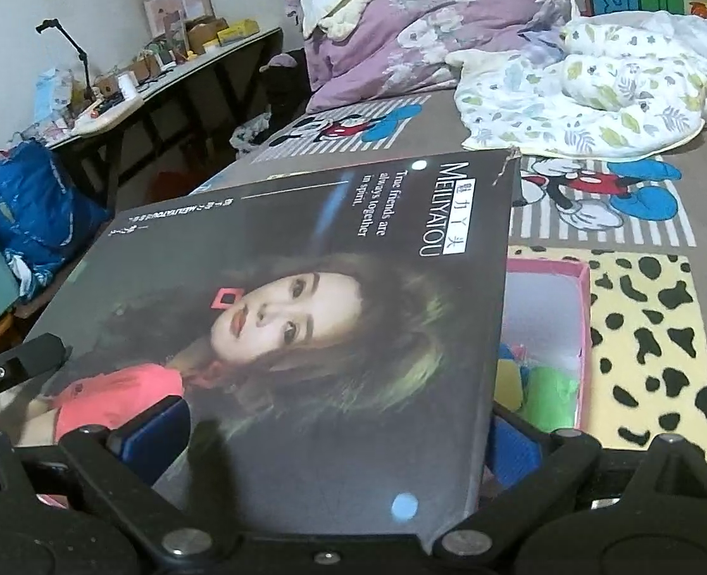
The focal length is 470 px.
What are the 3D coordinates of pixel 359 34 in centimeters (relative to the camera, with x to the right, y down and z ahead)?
(2.3, -64.9, 108.6)

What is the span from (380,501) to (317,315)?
0.198ft

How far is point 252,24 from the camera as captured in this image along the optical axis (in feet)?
5.677

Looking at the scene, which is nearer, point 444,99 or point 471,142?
point 471,142

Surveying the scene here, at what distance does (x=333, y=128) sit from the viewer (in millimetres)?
1043

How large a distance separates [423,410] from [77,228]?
1.374 meters

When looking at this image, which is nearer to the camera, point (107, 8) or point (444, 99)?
point (444, 99)

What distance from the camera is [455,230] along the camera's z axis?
0.142 metres

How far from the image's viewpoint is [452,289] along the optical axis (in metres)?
0.132

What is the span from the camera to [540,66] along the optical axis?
2.936 feet

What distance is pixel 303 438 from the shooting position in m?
0.118

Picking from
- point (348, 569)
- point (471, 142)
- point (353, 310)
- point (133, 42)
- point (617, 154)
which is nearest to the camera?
point (348, 569)

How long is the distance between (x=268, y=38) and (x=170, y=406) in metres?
2.000

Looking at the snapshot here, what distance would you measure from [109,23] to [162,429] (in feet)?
7.298

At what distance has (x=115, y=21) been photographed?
1678mm

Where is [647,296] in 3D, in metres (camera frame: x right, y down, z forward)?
(0.300, 0.007, 0.411)

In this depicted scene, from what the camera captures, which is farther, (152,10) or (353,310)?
(152,10)

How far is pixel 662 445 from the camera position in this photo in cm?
7.7

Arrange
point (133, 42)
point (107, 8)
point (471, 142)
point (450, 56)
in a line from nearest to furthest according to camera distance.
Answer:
point (471, 142) → point (450, 56) → point (107, 8) → point (133, 42)

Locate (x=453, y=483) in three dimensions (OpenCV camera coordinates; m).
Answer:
(0.023, 0.045, 0.100)

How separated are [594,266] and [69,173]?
4.759 ft

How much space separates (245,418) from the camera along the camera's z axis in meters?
0.127

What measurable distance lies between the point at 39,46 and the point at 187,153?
35.82 inches
